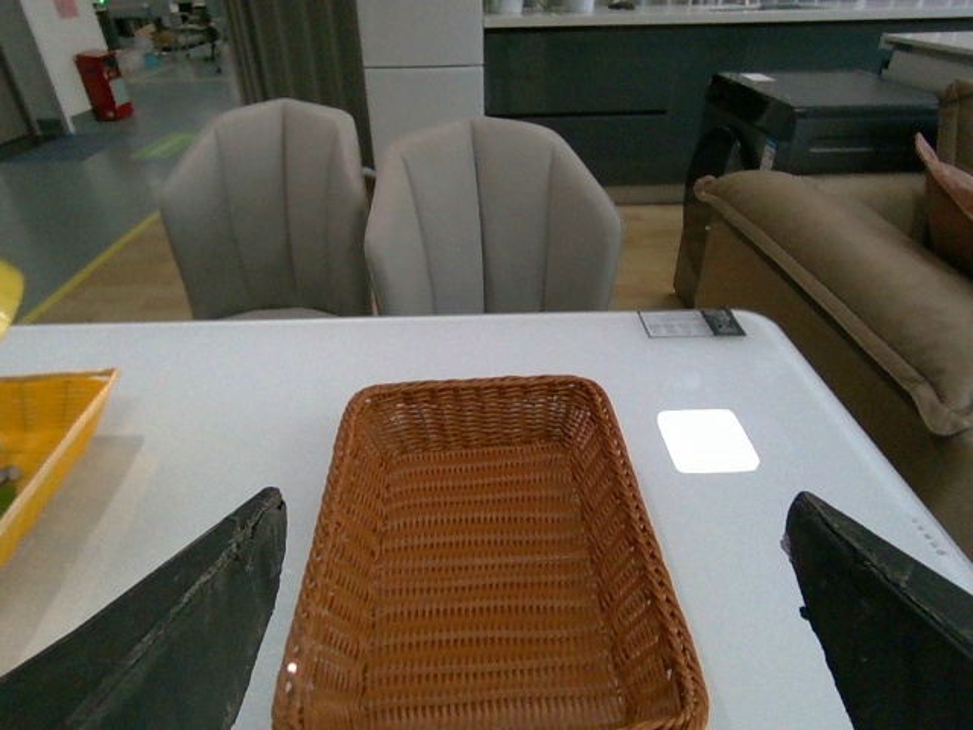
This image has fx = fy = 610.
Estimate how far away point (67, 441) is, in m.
0.532
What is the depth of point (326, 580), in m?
0.405
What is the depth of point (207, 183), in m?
1.304
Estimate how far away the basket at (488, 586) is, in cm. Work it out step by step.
Real size ≈ 23.8 cm
Edges: (311, 553), (659, 551)
Size in pixels = √((659 − 311)² + (553 − 551)²) = 348 px
Depth = focal length × real size / size in pixels = 610 × 23.8 / 348 = 41.7 cm
